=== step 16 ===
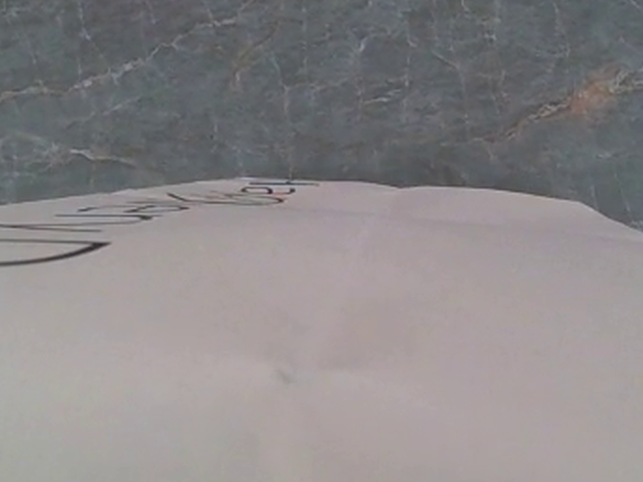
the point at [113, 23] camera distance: 26.7 centimetres
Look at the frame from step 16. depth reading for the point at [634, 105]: 24.2 centimetres
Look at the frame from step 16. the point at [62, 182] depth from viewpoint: 27.5 centimetres
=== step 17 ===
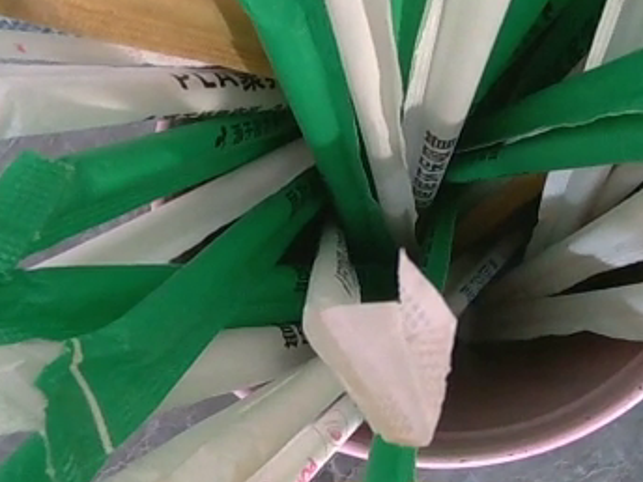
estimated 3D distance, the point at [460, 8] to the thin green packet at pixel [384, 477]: 5.7 centimetres
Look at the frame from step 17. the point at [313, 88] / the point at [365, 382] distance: 5.1 centimetres
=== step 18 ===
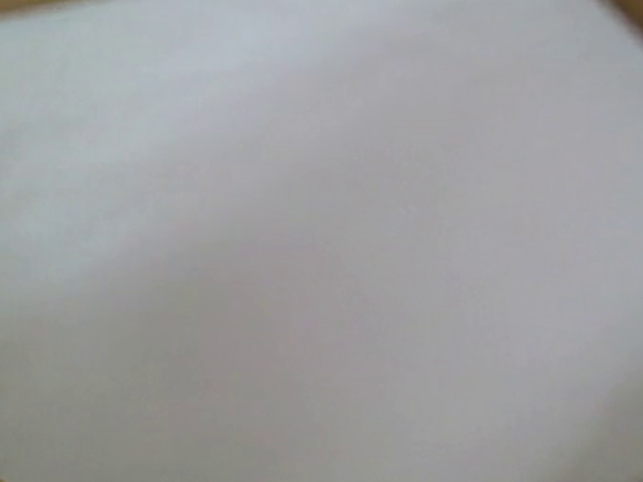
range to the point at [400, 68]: 20.5 centimetres
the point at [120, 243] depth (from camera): 18.0 centimetres
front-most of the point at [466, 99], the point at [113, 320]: the point at [113, 320]
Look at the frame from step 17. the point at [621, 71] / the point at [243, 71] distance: 7.0 centimetres
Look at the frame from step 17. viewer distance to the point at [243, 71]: 13.4 centimetres
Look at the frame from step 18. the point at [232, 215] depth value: 18.1 centimetres
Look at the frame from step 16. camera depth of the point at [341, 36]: 25.5 centimetres
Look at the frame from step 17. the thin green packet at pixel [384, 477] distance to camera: 8.9 centimetres
